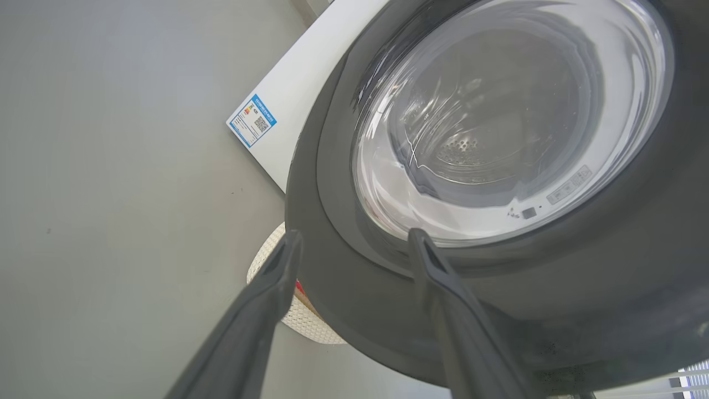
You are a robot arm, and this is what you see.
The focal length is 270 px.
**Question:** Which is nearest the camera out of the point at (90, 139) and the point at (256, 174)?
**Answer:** point at (90, 139)

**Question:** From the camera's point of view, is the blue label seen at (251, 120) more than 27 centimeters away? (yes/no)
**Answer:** Yes

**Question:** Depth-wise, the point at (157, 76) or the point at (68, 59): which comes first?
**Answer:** point at (68, 59)

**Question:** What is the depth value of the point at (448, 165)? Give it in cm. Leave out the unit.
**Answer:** 55.3

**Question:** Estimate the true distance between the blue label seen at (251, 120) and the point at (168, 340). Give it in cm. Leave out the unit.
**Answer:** 44.7

